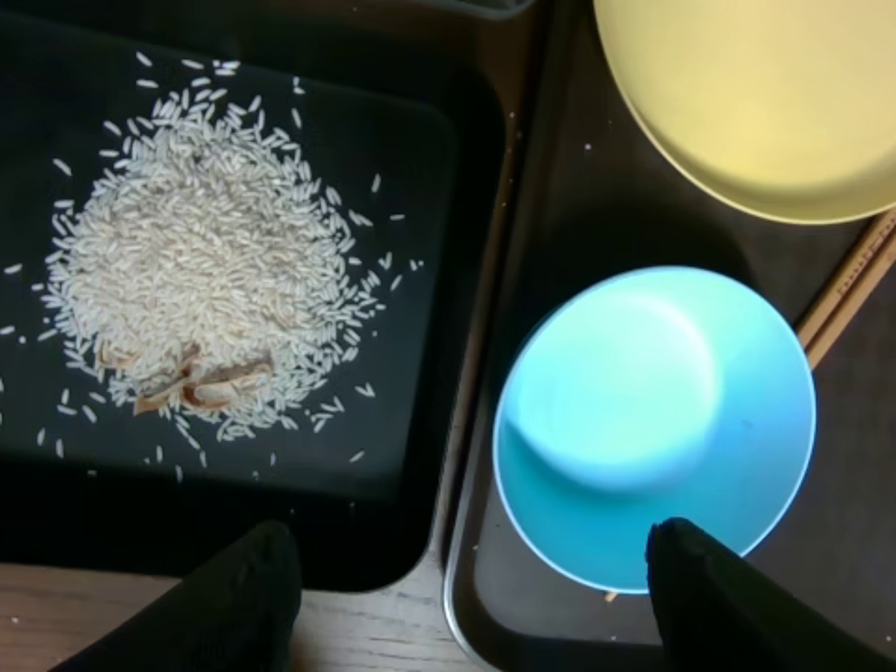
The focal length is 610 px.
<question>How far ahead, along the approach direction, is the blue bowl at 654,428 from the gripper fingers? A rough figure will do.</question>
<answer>0.15 metres</answer>
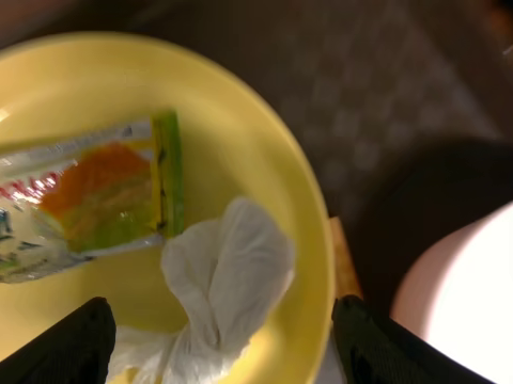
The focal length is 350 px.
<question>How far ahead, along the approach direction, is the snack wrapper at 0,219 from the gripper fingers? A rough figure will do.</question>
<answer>0.05 metres</answer>
